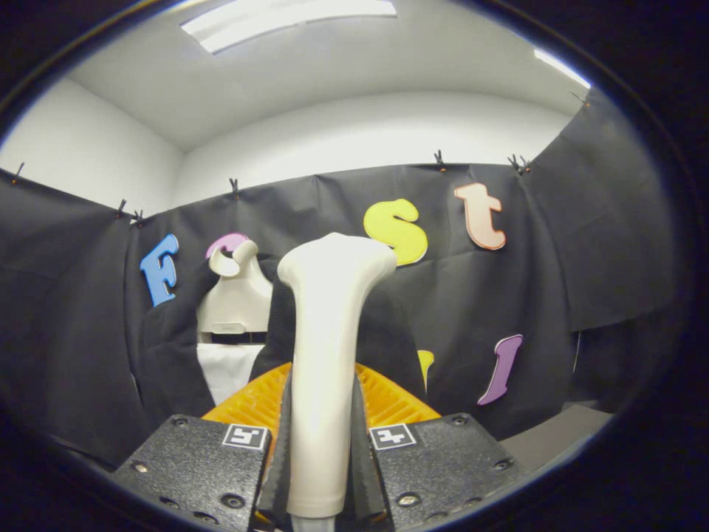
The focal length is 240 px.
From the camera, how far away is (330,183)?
2.725 feet

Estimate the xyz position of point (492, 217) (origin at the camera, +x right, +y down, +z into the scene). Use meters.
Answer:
(0.497, -0.200, 0.752)

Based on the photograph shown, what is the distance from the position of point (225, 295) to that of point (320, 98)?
1.858 metres

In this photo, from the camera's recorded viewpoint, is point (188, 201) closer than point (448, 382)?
No

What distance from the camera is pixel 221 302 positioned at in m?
0.270

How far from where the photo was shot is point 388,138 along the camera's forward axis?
108.3cm

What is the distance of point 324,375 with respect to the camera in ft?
0.341

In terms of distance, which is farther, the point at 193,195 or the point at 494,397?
the point at 193,195

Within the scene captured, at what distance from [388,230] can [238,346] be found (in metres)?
0.620

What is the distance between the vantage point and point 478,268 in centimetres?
71.0

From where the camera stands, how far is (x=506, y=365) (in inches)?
25.28

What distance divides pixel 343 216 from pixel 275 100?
1.483 m

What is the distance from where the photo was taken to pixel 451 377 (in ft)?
2.040

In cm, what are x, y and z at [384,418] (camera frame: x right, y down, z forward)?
(1.5, 7.1, 8.0)

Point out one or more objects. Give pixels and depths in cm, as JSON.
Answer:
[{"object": "pale mannequin bust", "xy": [238, 295], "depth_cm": 27.1}, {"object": "dark jacket", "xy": [170, 354], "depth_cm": 21.3}, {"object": "cream garment steamer", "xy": [326, 354], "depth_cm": 11.2}]

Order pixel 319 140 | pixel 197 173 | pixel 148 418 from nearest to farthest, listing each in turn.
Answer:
pixel 148 418, pixel 319 140, pixel 197 173

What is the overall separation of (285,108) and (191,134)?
2.963 feet

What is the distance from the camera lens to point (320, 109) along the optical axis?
1372mm
